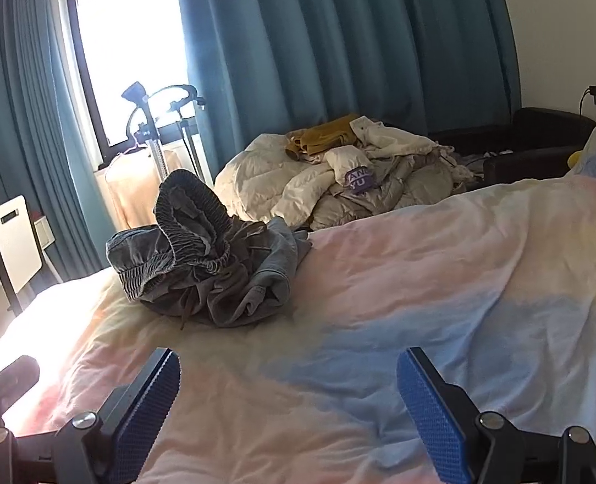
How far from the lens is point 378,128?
1186 millimetres

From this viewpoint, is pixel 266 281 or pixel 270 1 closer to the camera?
pixel 266 281

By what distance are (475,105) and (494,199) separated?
1.235 metres

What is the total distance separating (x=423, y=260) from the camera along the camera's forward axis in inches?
20.02

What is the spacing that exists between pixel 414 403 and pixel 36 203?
204.9 centimetres

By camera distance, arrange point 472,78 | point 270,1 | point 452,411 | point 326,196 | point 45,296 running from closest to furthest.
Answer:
point 452,411 < point 45,296 < point 326,196 < point 270,1 < point 472,78

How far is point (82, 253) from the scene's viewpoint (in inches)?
61.68

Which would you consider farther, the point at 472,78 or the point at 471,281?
the point at 472,78

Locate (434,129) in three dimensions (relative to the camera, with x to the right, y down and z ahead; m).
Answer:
(0.697, -0.580, 1.564)

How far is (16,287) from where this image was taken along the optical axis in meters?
0.948

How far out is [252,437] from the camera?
0.289 m

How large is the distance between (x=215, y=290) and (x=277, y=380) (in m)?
0.169

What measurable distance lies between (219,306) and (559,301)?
1.602ft

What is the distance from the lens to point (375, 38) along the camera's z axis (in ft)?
4.444

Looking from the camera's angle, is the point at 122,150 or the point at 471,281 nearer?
the point at 471,281

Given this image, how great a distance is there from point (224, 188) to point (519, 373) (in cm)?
113.4

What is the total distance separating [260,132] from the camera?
1.509 metres

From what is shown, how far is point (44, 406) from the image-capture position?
1.084 ft

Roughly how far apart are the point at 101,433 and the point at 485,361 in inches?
14.15

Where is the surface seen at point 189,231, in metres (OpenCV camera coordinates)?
(-0.147, -0.015, 0.442)

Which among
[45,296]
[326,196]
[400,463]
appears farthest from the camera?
[326,196]

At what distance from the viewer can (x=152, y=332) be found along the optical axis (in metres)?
0.463

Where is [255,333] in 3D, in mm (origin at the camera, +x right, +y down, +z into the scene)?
(-57, 125, 450)
